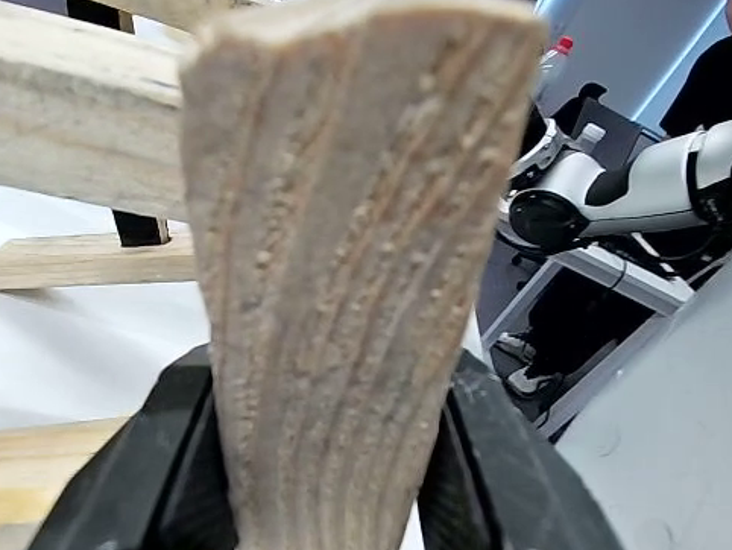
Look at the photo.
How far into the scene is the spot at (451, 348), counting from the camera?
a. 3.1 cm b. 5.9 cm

b. 5.9 cm

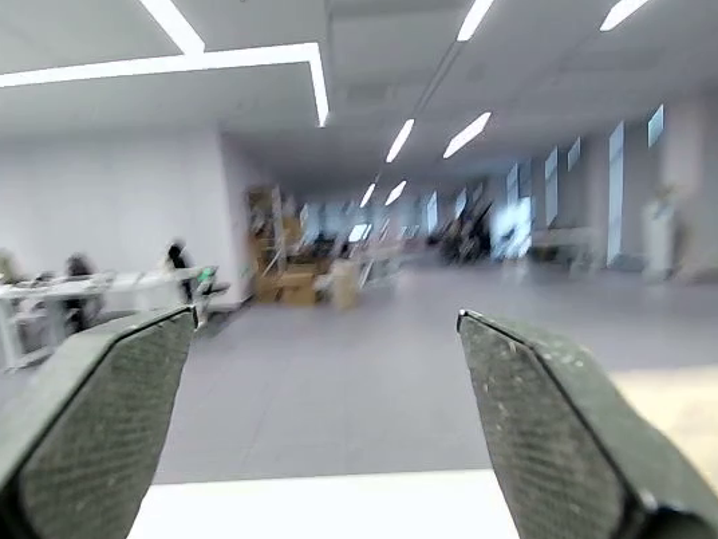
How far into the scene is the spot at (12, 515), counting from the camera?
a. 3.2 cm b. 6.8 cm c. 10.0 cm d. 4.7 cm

d. 4.7 cm

